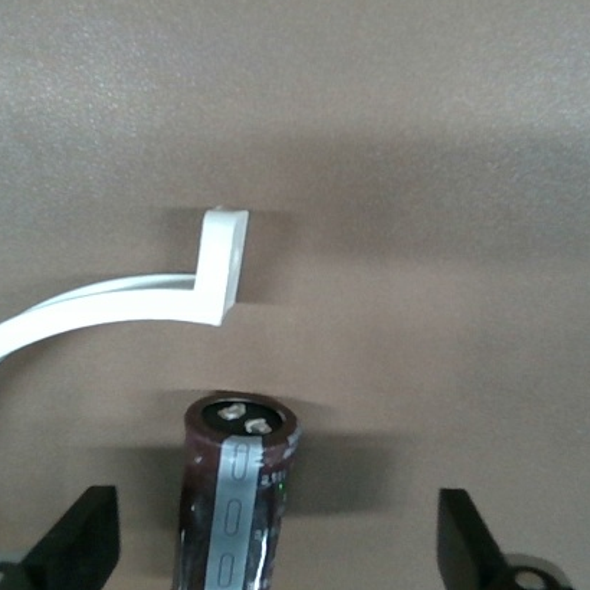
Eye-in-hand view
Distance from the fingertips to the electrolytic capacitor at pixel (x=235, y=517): 29 millimetres.
